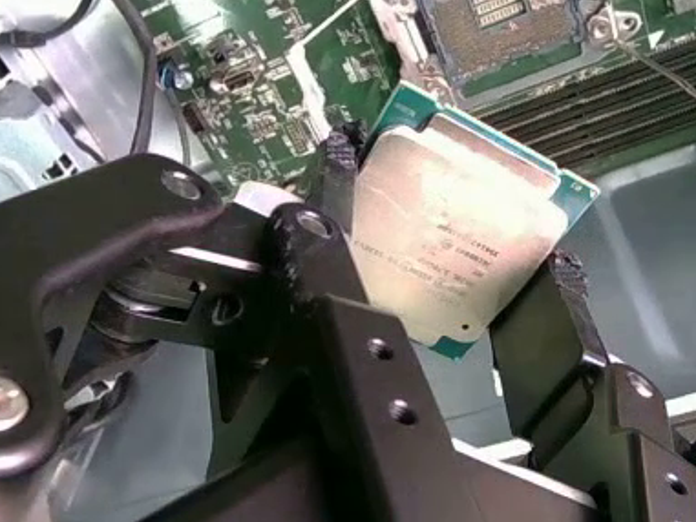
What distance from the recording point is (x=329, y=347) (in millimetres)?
85

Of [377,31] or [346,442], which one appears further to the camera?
[377,31]

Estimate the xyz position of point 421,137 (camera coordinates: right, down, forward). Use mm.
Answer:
(14, -23, 137)

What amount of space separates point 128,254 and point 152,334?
1.7cm

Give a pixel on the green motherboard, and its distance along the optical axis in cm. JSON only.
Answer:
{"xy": [231, 4], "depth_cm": 29.8}

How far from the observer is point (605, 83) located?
0.30m

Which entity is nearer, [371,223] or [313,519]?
[313,519]

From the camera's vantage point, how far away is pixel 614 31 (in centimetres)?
28.7

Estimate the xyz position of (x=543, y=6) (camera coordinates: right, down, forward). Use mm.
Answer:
(78, -101, 285)

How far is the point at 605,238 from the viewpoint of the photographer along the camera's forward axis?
0.964ft

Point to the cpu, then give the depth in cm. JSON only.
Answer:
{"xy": [448, 230], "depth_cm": 14.4}

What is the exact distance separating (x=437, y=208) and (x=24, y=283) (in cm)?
8.3

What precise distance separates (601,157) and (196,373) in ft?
0.69

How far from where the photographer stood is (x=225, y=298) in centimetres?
11.2

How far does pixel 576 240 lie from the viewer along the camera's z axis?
0.982 feet

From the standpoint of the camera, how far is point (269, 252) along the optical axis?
113mm

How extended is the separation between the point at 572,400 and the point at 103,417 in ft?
0.86

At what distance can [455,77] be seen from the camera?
303mm

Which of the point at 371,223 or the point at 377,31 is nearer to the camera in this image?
the point at 371,223
